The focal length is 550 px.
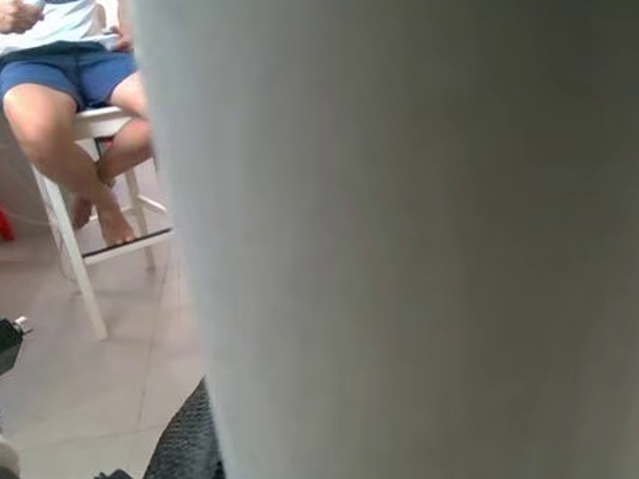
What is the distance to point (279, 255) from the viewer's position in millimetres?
51

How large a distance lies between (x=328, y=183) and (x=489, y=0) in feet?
0.062

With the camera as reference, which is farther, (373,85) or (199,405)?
(199,405)

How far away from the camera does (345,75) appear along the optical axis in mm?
44

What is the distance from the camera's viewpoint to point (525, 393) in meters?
0.053

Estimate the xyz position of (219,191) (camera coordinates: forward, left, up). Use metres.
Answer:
(0.051, 0.009, 0.004)

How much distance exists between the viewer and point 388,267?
49mm

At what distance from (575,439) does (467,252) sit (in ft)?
0.081

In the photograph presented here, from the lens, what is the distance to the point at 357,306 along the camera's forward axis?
5.1cm

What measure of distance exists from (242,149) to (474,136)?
0.066 feet

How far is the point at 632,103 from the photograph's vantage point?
4.3 cm

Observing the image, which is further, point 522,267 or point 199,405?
point 199,405

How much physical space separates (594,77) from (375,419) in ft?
0.123

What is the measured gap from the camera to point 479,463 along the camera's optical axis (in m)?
0.056

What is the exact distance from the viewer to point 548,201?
0.046 meters

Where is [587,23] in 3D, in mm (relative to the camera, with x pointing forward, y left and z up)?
(41, -21, 17)

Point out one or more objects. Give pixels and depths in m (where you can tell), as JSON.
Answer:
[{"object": "leg", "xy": [445, 256], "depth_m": 0.048}, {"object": "person", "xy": [54, 30]}]

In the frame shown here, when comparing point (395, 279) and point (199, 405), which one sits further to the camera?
point (199, 405)
